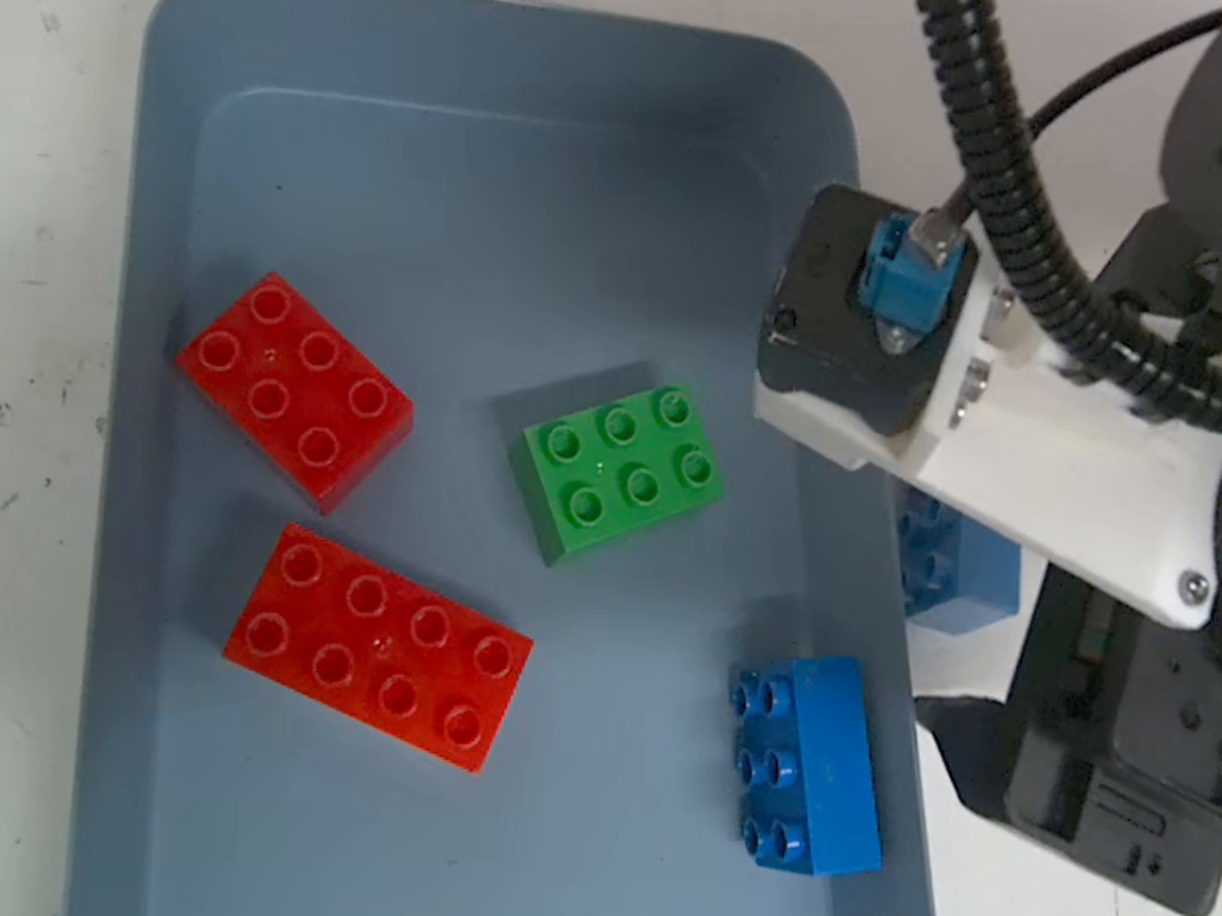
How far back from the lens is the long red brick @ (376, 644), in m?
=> 0.249 metres
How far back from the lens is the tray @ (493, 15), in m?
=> 0.293 metres
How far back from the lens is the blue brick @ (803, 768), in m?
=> 0.263 metres
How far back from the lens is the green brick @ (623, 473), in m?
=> 0.277 metres
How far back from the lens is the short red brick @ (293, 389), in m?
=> 0.261 metres
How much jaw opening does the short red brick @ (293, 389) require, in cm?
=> 3.2 centimetres
